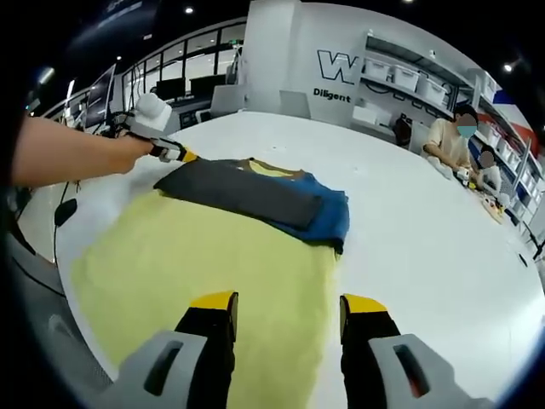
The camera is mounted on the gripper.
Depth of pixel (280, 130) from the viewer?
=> 65.5 centimeters.
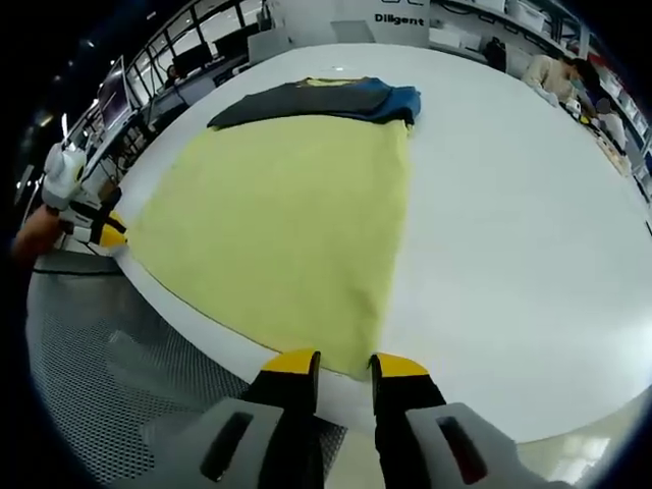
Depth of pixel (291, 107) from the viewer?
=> 26.3 centimeters.
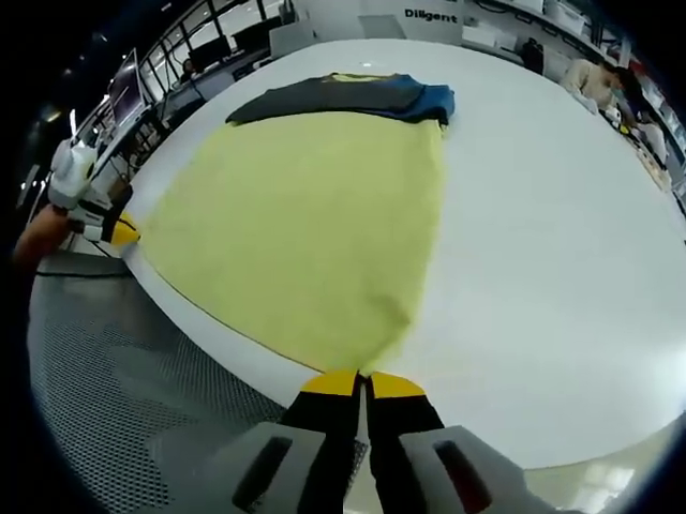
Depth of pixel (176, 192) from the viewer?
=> 22.9 centimeters.
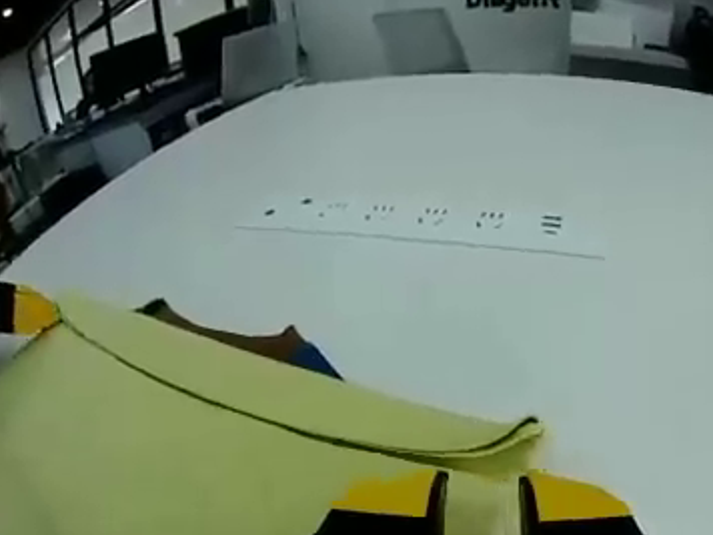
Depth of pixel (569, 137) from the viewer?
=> 39.3 centimeters.
